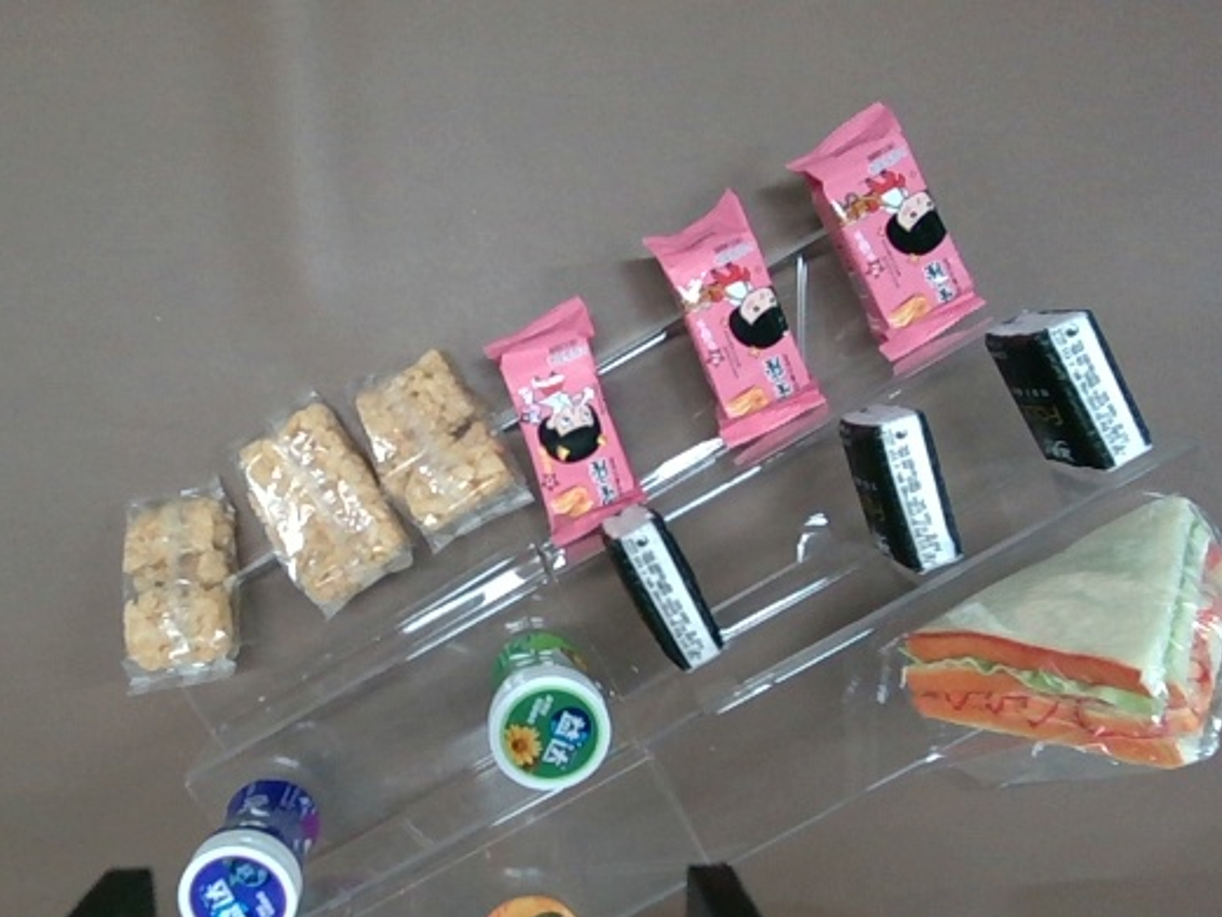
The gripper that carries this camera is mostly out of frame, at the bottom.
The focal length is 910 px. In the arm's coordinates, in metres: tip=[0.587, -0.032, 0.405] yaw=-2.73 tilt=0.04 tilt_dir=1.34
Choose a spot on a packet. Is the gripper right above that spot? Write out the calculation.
Packet: pixel (869, 188)
Where the gripper would land: (487, 547)
Error right in the image: about 0.202 m
Error up in the image: about 0.192 m
Image right, in the arm's axes = (cos(yaw), sin(yaw)) = (cos(-2.73), sin(-2.73)) = (-0.916, -0.400)
Image up, in the arm's axes = (-sin(yaw), cos(yaw)) = (0.400, -0.916)
Move = error right * image right + error up * image up = 0.202 * (-0.916, -0.400) + 0.192 * (0.400, -0.916) = (-0.108, -0.257) m
Target = tip + move = (0.587, -0.032) + (-0.108, -0.257) = (0.479, -0.289) m
Distance to move = sqrt((-0.108)^2 + (-0.257)^2) = 0.279 m
Lined up (within 0.02 m)? 0.279 >= 0.02, so no
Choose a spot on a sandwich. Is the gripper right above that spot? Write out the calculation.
Sandwich: pixel (1089, 650)
Where the gripper would land: (487, 547)
Error right in the image: about 0.228 m
Error up in the image: about -0.011 m
Image right, in the arm's axes = (cos(yaw), sin(yaw)) = (cos(-2.73), sin(-2.73)) = (-0.916, -0.400)
Image up, in the arm's axes = (-sin(yaw), cos(yaw)) = (0.400, -0.916)
Move = error right * image right + error up * image up = 0.228 * (-0.916, -0.400) + (-0.011) * (0.400, -0.916) = (-0.213, -0.081) m
Target = tip + move = (0.587, -0.032) + (-0.213, -0.081) = (0.374, -0.113) m
Distance to move = sqrt((-0.213)^2 + (-0.081)^2) = 0.228 m
Lined up (within 0.02 m)? 0.228 >= 0.02, so no
